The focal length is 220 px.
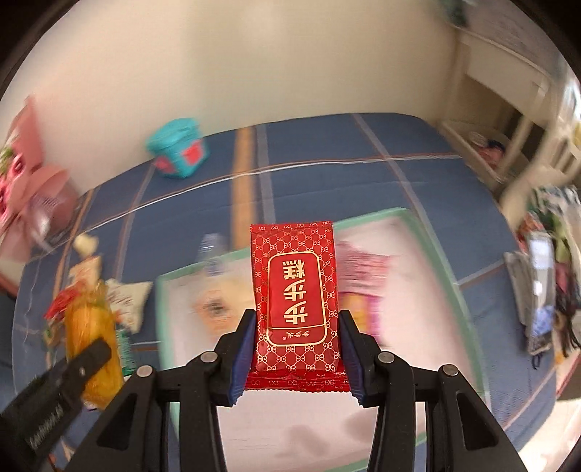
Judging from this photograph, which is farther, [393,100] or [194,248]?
[393,100]

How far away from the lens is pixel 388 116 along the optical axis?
0.397 meters

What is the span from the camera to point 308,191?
29.0 cm

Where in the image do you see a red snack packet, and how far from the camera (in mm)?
(294, 291), 126 mm

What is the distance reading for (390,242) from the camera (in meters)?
0.245

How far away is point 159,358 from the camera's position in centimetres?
19.9

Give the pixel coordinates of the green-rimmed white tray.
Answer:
(429,247)

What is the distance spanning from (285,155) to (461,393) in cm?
35.7

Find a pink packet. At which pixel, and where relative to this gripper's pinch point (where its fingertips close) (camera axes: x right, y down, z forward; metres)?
[363, 269], offset (0.061, -0.025, 0.064)

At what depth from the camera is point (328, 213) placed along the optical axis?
271 mm

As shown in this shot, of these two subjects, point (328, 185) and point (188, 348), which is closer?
point (188, 348)

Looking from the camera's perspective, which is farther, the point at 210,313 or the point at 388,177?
the point at 388,177

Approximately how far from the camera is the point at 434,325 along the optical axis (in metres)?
0.195

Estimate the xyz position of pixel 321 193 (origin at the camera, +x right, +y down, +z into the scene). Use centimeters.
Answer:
(3.5, -8.3, 28.7)

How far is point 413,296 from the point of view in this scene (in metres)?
0.213

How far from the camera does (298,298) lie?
12.3cm

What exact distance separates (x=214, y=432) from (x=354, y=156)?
366 mm

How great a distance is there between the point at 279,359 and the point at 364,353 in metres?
0.047

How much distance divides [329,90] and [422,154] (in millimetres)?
221

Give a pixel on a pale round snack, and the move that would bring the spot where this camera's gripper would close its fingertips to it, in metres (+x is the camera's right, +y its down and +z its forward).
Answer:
(214, 309), offset (-0.072, 0.011, 0.056)

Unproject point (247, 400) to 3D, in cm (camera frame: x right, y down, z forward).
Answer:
(-4.5, 13.7, 17.7)
